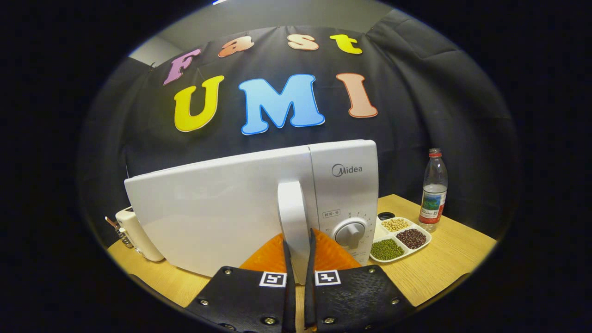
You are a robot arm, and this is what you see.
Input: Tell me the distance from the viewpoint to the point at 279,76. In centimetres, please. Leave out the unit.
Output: 56
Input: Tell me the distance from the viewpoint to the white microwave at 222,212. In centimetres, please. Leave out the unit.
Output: 12
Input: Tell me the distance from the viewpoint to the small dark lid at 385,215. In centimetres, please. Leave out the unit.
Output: 35
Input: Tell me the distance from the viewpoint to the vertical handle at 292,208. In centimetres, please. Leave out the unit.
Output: 11
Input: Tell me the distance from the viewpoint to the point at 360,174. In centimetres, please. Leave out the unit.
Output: 13
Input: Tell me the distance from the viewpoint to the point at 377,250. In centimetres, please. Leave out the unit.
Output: 22
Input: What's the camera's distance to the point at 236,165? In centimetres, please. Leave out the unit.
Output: 12
